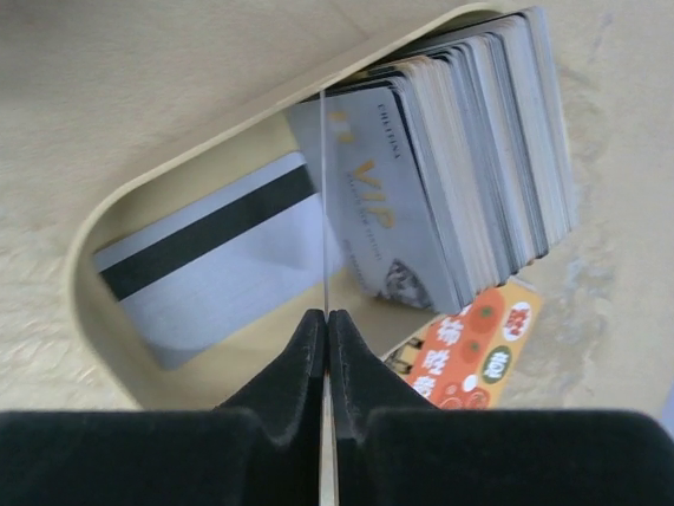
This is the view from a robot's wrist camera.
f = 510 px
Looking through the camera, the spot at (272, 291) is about two hundred eight millimetres away.
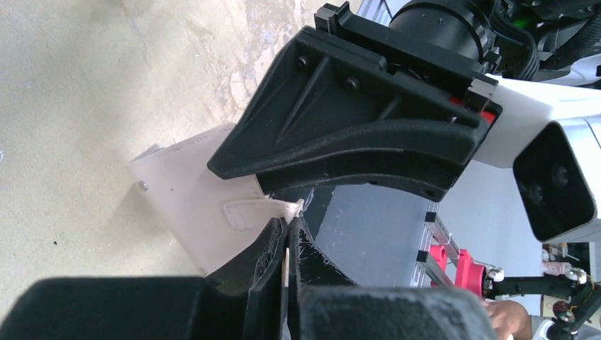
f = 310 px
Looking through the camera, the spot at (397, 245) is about seven hundred five millimetres away.
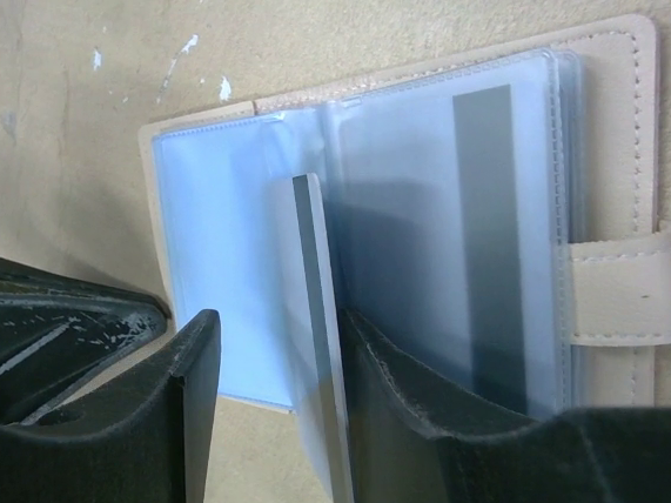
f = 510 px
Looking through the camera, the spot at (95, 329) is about one hundred eighty-two millimetres away.
